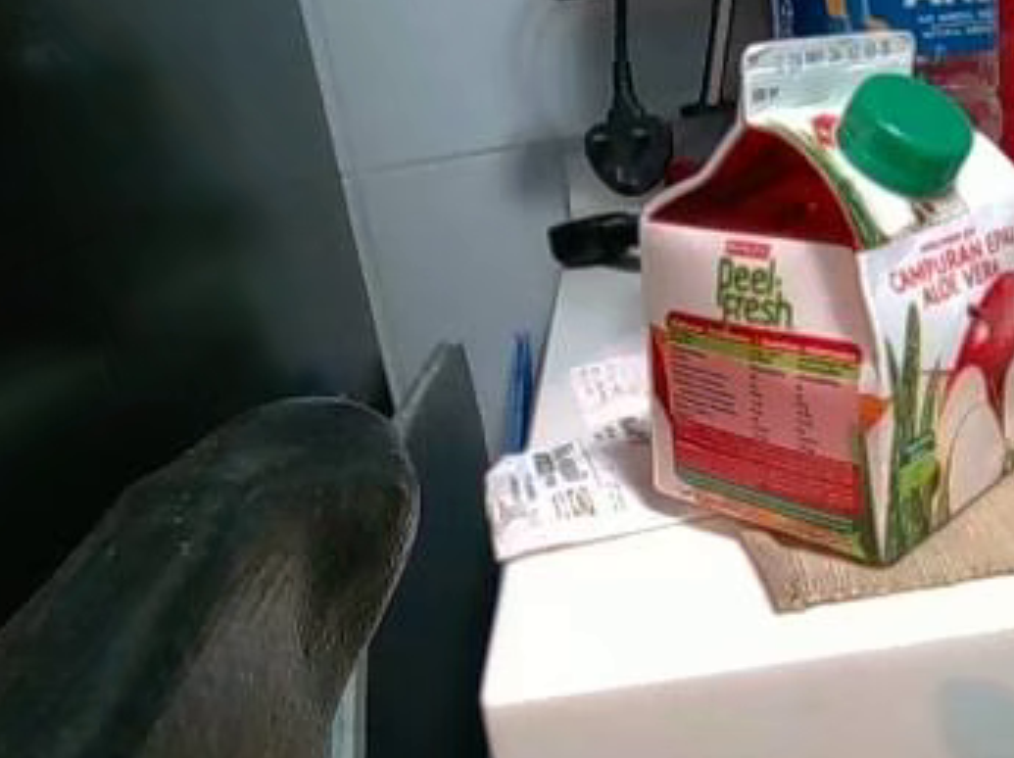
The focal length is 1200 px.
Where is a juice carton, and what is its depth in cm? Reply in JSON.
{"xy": [836, 301], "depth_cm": 23.5}
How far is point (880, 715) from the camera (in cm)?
23.5
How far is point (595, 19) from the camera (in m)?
0.741
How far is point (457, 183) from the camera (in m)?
0.773
